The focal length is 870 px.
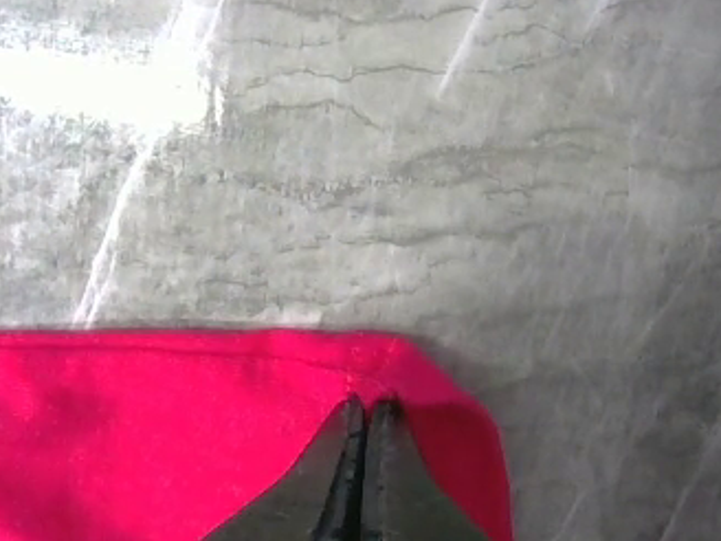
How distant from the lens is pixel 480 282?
0.492ft

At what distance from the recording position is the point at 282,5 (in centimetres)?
14.3

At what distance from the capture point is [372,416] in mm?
135

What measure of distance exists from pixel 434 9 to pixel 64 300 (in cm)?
8.1

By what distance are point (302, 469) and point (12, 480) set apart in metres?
0.07

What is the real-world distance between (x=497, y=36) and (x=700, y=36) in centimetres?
3.3

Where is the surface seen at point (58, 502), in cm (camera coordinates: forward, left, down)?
(15.9, 5.6, 4.3)

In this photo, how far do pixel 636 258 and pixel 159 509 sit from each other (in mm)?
97

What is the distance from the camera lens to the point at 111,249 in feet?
0.50

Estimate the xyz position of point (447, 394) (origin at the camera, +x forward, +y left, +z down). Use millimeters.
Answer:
(152, -15, 22)

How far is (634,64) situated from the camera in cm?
14.2

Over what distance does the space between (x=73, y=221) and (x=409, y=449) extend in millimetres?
74

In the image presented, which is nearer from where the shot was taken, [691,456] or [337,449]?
[337,449]

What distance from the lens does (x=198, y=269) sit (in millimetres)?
153

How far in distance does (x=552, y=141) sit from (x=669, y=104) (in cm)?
2.0

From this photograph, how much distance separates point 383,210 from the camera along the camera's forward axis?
14.9 centimetres

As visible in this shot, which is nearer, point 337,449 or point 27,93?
point 337,449

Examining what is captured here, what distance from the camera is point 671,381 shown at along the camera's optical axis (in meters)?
0.15

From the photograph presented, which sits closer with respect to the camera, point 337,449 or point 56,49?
point 337,449

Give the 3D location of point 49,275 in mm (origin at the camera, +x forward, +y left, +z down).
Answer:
(155, 55, 1)

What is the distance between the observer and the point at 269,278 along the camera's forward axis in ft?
0.50
